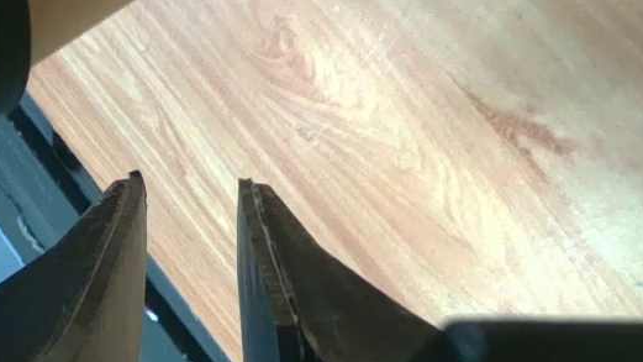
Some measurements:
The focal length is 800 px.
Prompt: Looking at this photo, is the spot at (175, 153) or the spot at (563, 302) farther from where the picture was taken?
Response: The spot at (175, 153) is farther.

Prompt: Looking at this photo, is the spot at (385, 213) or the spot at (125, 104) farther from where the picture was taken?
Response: The spot at (125, 104) is farther.

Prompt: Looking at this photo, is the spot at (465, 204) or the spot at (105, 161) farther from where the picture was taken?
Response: The spot at (105, 161) is farther.

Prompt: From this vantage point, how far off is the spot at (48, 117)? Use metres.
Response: 0.352 meters, roughly.

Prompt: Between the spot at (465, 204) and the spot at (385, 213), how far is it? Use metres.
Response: My estimate is 0.028 meters.

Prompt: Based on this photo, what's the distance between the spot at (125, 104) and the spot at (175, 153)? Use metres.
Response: ~0.029 meters

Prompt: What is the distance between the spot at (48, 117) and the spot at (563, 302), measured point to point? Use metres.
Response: roughly 0.247 meters

